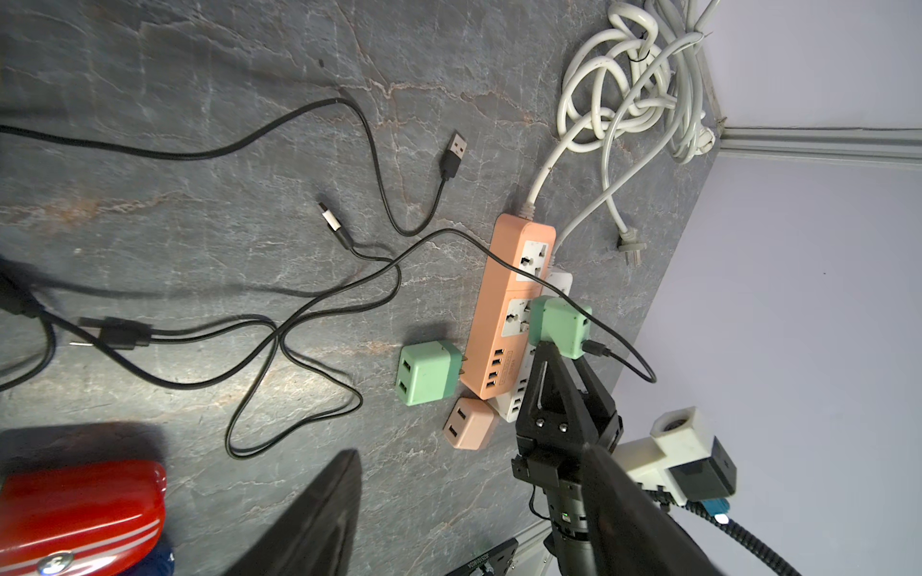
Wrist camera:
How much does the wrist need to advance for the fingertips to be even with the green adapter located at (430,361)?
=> Around 13.8 centimeters.
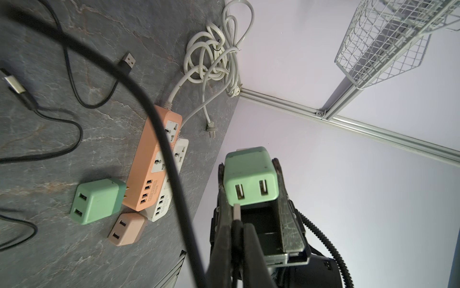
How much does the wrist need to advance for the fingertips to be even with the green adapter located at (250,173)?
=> Around 2.4 centimeters.
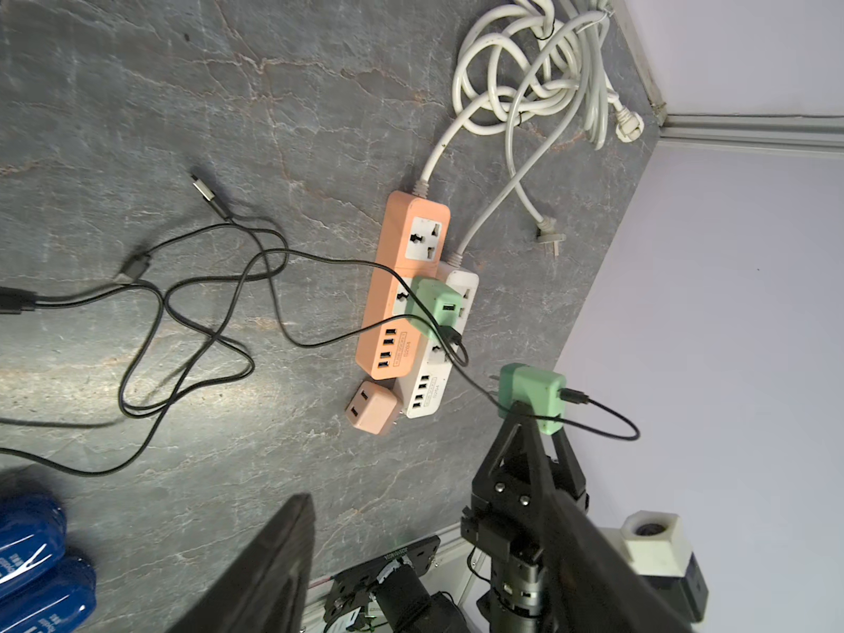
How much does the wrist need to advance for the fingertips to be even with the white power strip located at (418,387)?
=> Around 24.0 centimeters.
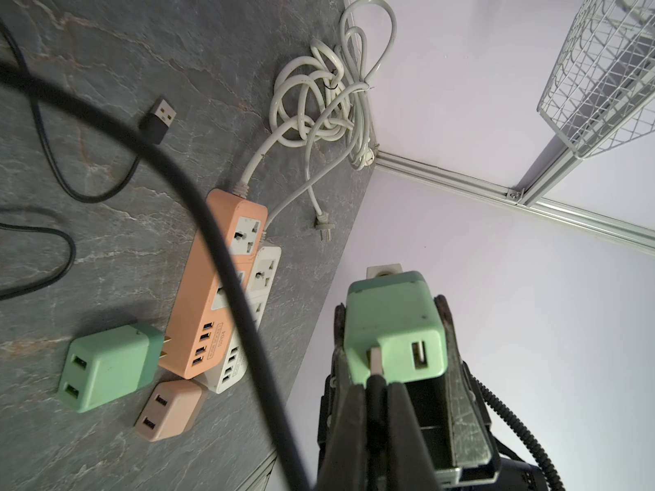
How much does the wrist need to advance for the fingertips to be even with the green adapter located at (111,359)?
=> Around 6.6 centimeters.
